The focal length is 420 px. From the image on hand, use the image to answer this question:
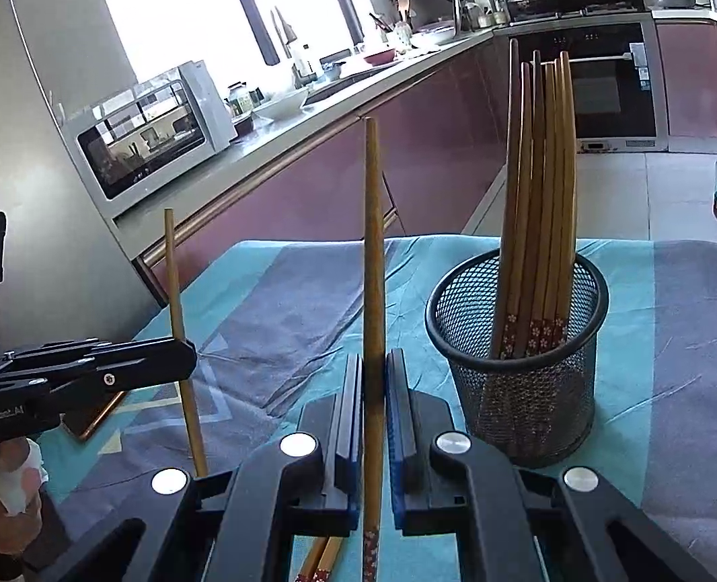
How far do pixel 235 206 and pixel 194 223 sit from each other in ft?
0.33

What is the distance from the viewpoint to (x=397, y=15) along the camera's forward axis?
197.5 centimetres

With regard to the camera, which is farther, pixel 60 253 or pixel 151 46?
pixel 151 46

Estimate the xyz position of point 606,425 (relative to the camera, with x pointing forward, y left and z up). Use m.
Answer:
(0.203, -0.145, -0.082)

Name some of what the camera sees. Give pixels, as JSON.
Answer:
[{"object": "black metal-mesh holder", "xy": [522, 376]}]

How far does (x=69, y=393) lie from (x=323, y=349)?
244 millimetres

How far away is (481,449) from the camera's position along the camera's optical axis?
0.08 m

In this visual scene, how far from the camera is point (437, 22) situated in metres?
2.12

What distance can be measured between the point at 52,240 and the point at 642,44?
7.788 feet

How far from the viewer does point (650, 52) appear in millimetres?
1415

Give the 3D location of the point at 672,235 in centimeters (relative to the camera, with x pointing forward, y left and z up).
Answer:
(125.5, -122.2, 19.5)

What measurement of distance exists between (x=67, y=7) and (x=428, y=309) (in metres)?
1.40

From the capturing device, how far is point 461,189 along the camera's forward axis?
5.412 feet

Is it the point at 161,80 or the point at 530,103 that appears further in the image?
the point at 161,80

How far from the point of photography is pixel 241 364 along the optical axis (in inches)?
14.92

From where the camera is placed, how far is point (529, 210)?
0.20 metres

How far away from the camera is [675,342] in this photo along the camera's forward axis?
21.8 centimetres

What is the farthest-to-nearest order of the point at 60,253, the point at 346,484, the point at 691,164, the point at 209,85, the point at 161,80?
the point at 691,164 → the point at 209,85 → the point at 161,80 → the point at 60,253 → the point at 346,484
